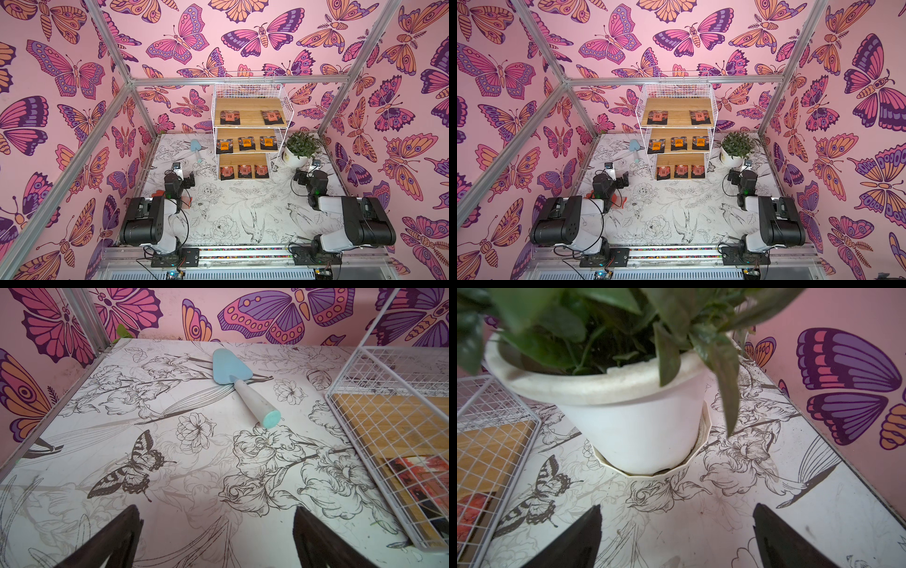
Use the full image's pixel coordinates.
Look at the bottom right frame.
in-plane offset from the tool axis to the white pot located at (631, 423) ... 3.0 cm to the left and 4.4 cm up.
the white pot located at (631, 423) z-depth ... 10.1 cm.
